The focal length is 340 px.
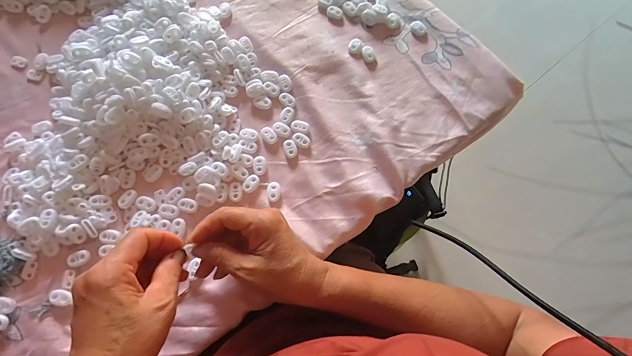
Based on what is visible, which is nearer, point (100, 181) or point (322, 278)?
point (322, 278)

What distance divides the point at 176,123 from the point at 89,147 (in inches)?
3.86

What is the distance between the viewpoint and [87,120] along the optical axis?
14.88 inches

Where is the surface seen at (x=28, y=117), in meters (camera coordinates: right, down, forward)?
(-0.343, -0.072, 0.400)

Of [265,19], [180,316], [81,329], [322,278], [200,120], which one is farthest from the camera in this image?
[265,19]

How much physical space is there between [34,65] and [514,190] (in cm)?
76.7

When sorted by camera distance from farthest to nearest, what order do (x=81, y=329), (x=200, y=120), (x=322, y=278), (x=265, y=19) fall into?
(x=265, y=19) → (x=200, y=120) → (x=322, y=278) → (x=81, y=329)

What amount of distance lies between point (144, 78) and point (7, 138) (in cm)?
17.4

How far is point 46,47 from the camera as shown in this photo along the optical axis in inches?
16.55

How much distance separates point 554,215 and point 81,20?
79.6 centimetres

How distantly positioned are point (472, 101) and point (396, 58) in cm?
11.1

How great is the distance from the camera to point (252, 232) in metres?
0.305

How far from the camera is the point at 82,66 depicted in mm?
390

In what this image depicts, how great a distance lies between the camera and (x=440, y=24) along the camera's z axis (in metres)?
0.439

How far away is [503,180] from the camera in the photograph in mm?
627

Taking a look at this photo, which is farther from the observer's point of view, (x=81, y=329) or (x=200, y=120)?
(x=200, y=120)

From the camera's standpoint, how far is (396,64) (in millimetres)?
436

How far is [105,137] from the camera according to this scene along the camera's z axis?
37.4 cm

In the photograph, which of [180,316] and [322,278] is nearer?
[322,278]

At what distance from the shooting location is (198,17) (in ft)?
1.391

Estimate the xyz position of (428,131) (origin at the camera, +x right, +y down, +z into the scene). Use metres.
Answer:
(0.137, -0.056, 0.406)

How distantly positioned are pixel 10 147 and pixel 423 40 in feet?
1.683

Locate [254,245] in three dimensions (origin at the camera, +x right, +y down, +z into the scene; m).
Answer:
(-0.056, 0.061, 0.307)
